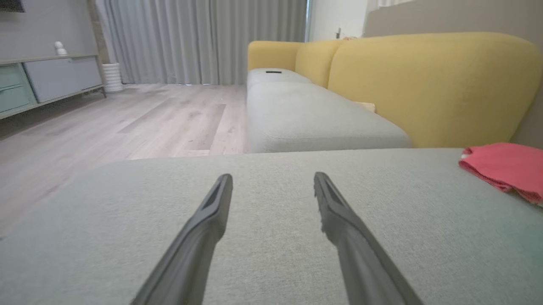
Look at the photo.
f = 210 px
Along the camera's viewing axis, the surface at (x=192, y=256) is 0.066 metres out.
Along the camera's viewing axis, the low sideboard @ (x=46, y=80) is 1.653 metres out.
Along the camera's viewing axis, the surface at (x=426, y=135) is 0.720 metres out.
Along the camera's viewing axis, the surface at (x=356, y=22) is 1.778 metres out.
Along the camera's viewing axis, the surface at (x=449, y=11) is 0.925 metres out.
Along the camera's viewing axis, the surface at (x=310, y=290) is 0.197 metres out.
